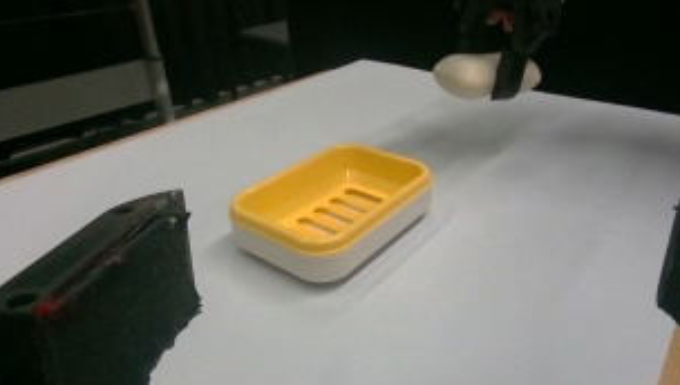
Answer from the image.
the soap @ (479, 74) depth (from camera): 37.4 cm
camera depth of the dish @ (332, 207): 36.3 cm
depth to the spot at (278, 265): 30.1 cm
